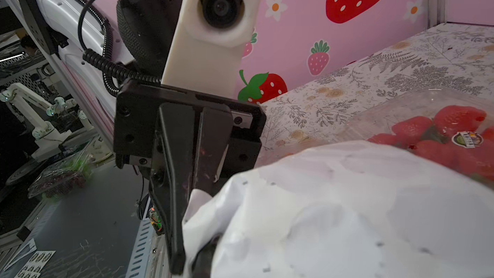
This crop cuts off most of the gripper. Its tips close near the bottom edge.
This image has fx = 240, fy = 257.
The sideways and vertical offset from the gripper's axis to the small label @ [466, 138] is 25.1 centimetres to the right and 2.4 centimetres down.
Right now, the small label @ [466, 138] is 29.1 centimetres from the gripper tips.
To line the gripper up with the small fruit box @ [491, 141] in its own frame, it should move 27.6 centimetres to the right and 2.6 centimetres down.
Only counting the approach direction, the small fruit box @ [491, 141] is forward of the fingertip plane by 14.5 centimetres.
